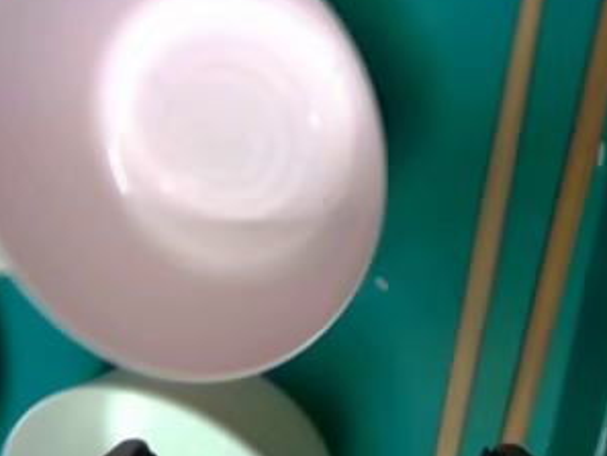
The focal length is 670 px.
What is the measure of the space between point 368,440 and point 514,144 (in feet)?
0.374

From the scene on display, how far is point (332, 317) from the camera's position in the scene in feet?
0.536

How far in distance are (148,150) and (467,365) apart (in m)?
0.123

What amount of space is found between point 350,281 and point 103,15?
0.337ft

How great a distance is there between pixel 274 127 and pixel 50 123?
2.64 inches

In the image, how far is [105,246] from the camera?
21.0 cm

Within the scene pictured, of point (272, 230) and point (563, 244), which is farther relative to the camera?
point (272, 230)

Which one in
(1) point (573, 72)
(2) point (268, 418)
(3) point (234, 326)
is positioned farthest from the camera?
(2) point (268, 418)

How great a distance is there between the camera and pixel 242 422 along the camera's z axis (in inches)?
8.07

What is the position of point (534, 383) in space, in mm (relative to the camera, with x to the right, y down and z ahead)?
(71, 48, 201)

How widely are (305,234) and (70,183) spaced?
0.075m

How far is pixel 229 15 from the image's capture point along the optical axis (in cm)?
19.3

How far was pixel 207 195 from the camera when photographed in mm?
217

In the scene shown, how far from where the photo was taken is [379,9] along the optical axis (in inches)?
7.31

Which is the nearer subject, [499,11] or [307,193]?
[499,11]

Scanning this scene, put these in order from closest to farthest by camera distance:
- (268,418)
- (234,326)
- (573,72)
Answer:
1. (573,72)
2. (234,326)
3. (268,418)

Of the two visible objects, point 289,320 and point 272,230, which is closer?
point 289,320

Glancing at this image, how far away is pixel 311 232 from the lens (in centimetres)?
20.5

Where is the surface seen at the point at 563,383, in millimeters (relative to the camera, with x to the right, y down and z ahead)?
(78, 47, 198)

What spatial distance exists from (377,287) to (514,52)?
81 mm

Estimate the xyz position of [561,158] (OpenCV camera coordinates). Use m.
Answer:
(0.071, -0.019, 0.180)

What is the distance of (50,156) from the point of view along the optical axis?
20.2cm

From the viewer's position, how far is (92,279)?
0.203 meters
